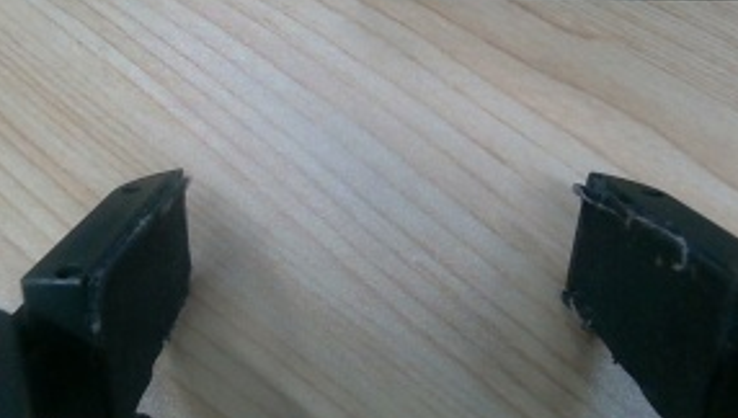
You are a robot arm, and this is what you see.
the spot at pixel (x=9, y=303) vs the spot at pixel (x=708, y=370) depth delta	3.3cm
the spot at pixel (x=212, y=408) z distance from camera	9.4cm
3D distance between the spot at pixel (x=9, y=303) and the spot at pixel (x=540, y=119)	11.3cm
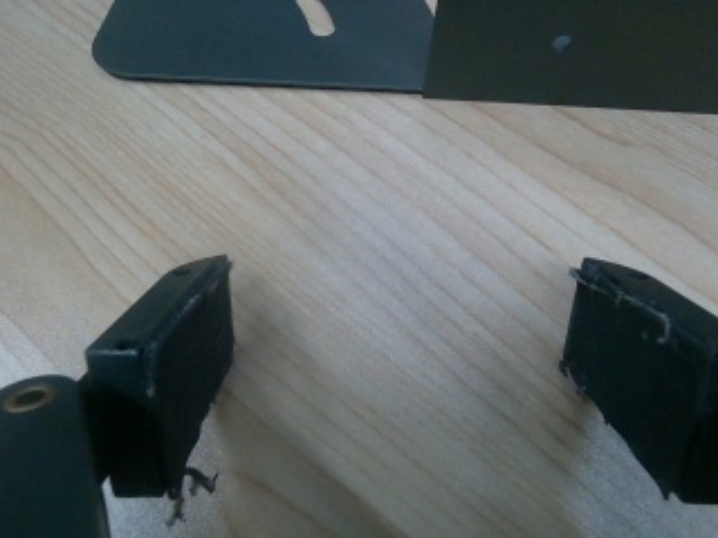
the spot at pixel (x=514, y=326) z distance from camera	10.8cm
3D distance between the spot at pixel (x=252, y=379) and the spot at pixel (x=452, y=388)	4.1cm
